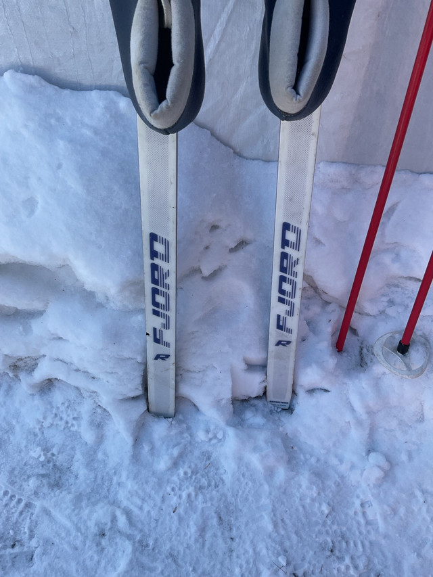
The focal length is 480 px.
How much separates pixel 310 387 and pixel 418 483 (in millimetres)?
313

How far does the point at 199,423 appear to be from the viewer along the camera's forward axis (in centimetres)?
116

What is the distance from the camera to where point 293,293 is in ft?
3.52

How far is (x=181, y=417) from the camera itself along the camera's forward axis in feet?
3.85

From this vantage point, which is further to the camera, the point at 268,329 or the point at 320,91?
the point at 268,329

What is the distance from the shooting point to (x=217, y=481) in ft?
3.57

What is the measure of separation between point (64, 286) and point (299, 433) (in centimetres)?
66

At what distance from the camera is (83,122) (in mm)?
1010

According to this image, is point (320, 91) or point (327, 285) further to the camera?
point (327, 285)

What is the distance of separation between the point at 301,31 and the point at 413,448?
3.04 ft

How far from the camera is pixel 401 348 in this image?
1115 millimetres

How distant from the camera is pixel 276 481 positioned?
1.08 metres

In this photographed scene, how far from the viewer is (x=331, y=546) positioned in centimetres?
100

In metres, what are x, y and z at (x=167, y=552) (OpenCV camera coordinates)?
(-0.10, 0.55, 0.99)

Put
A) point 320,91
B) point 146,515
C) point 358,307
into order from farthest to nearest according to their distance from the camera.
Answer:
point 358,307
point 146,515
point 320,91

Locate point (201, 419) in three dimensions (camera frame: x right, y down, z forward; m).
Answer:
(-0.04, 0.32, 1.17)

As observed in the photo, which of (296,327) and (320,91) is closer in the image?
(320,91)

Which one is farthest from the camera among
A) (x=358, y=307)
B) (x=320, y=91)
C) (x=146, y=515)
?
(x=358, y=307)

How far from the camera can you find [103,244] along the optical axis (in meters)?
1.01

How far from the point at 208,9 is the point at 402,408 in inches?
38.7

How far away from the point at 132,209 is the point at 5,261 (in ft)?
1.02

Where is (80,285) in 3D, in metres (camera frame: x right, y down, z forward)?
(-0.31, -0.01, 1.11)

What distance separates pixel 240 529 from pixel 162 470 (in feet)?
0.70
